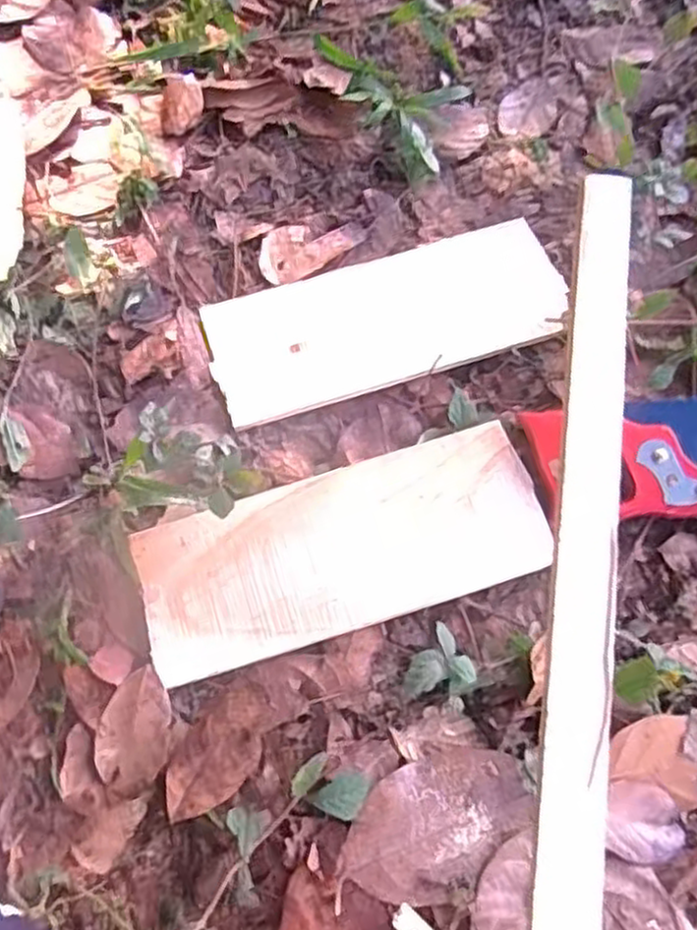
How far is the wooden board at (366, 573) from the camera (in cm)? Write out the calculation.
Opposite edges: (144, 613), (533, 490)
True span: about 31.2 cm
Span in the image = sqrt((533 - 144)^2 + (613 - 490)^2) = 408 px
Focal length: about 750 px
Depth = focal length * true span / span in the image = 750 * 31.2 / 408 = 57.4 cm
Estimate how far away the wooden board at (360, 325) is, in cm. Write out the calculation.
Opposite edges: (211, 371), (560, 273)
True span: about 31.6 cm
Span in the image = sqrt((560 - 211)^2 + (371 - 273)^2) = 362 px
Depth = focal length * true span / span in the image = 750 * 31.6 / 362 = 65.5 cm
